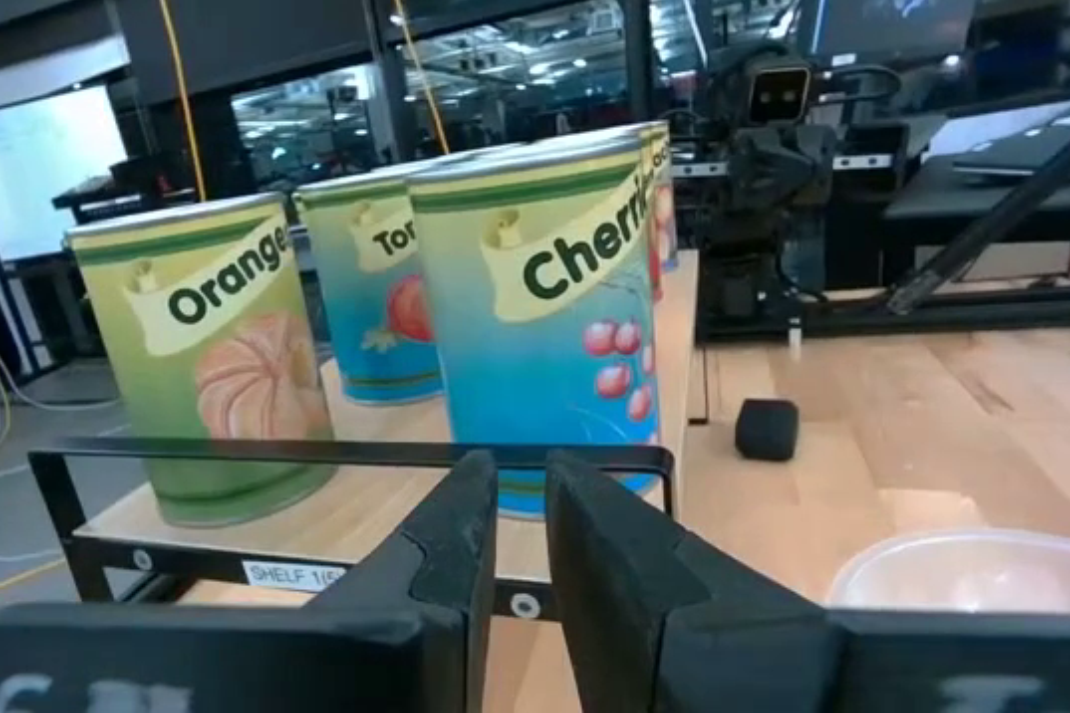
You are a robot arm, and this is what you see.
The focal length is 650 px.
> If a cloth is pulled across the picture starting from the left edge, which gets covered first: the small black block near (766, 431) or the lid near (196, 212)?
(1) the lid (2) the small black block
1
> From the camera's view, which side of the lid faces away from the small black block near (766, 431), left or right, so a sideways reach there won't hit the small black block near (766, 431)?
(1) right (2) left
2
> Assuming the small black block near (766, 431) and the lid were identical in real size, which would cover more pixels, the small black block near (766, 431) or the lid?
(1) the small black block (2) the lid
2
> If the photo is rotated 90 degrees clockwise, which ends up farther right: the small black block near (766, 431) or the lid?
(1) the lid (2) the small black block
1
